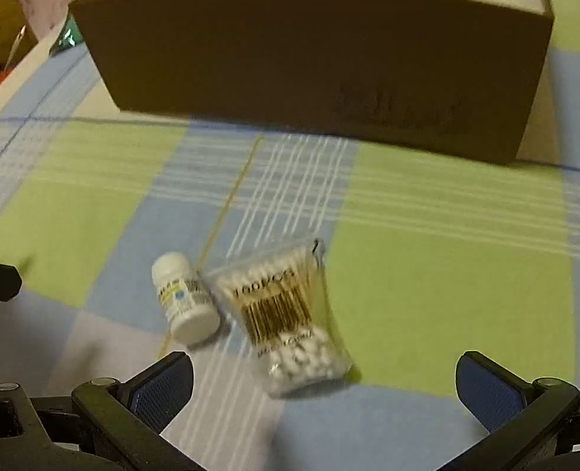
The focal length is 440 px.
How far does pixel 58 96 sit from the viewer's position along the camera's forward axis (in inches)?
16.72

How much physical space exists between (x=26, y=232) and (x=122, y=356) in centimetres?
15.6

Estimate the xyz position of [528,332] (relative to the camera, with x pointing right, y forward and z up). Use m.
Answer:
(0.126, 0.207, -0.051)

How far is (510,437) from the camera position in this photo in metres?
0.07

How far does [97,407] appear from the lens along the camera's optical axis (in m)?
0.08

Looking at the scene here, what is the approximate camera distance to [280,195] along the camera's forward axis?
11.44 inches

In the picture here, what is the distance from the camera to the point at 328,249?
0.26 m

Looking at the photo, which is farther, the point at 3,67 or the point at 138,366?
the point at 3,67

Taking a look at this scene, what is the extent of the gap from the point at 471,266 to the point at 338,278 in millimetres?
77

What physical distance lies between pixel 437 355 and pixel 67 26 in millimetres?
583

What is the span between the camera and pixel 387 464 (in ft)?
0.60

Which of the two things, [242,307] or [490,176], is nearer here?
[242,307]

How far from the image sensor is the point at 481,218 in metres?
0.25

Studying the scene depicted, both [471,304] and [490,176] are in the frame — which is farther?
[490,176]

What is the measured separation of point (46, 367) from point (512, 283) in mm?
285

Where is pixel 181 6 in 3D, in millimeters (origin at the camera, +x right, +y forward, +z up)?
(-74, 258, 151)

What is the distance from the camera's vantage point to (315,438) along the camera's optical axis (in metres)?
0.20

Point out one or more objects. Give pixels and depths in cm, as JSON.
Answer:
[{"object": "small white pill bottle", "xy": [181, 305], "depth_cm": 22.1}, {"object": "brown cardboard box", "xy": [321, 65], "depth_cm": 26.5}]
